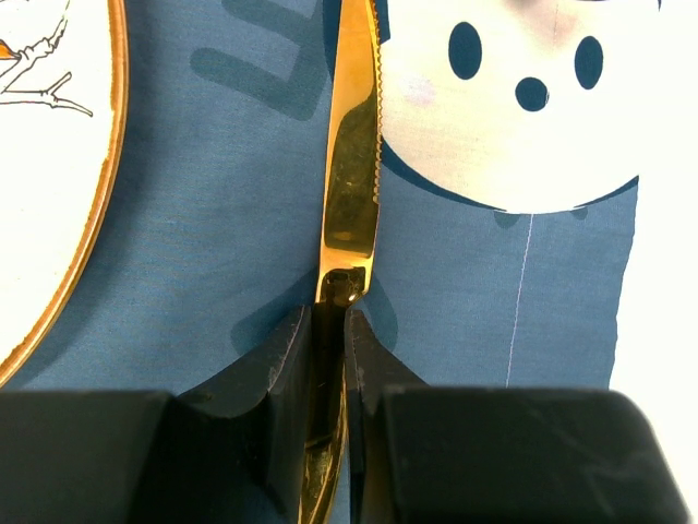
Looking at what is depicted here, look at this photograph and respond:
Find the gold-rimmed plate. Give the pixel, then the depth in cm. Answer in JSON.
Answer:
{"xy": [65, 236], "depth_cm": 11.1}

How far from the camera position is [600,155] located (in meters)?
0.176

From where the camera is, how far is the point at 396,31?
14.8cm

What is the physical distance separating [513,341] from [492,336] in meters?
0.010

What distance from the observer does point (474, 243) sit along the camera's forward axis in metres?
0.163

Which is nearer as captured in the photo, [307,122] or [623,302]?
[307,122]

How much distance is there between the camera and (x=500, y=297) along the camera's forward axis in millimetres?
168

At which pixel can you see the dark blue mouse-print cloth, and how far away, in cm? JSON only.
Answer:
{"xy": [218, 218], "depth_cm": 13.7}

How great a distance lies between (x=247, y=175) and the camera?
0.453 ft

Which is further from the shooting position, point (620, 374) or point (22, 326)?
point (620, 374)

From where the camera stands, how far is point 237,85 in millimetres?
135

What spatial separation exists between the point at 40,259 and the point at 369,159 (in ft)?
0.320

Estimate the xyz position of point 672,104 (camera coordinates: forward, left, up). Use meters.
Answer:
(0.184, -0.143, 0.072)

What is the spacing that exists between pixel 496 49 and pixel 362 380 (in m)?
0.140

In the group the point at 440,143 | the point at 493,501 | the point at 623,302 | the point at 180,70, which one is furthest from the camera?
the point at 623,302

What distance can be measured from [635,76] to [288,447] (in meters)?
0.200

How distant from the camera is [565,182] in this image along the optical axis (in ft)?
0.564

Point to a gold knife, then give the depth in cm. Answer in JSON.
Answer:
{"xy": [350, 164], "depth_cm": 13.8}

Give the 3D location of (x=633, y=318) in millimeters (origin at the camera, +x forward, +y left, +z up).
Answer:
(188, -129, -22)

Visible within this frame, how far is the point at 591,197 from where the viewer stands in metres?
0.176
